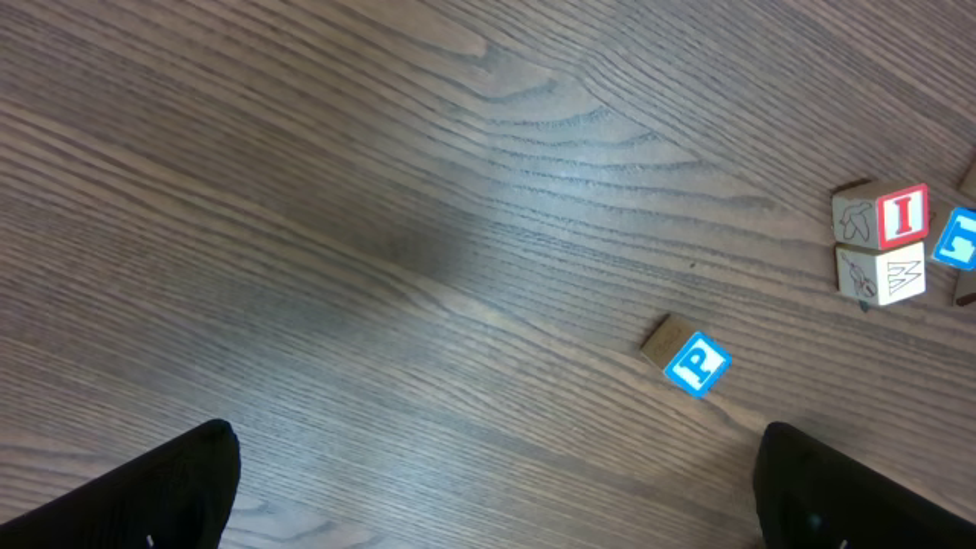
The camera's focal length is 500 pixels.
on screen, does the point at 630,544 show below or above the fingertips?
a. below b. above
a.

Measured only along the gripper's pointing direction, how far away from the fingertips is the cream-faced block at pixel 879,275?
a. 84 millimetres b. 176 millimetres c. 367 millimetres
b.

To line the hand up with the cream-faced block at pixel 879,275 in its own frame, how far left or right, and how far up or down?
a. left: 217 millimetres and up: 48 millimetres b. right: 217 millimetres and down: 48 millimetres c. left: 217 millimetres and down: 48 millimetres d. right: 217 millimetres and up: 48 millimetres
b.

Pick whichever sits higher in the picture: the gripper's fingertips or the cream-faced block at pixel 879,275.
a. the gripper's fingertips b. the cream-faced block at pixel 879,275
b.

